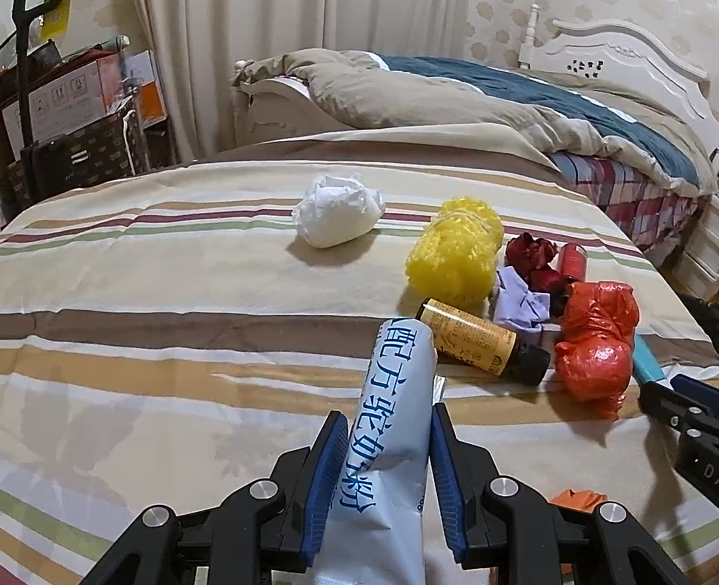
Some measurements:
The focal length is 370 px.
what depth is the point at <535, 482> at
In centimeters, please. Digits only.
12.8

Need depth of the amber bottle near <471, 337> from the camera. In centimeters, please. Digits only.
16.8

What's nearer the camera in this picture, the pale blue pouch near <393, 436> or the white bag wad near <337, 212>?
pale blue pouch

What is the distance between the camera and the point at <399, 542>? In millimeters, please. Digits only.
76

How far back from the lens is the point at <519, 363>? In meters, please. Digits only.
0.161

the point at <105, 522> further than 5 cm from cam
yes

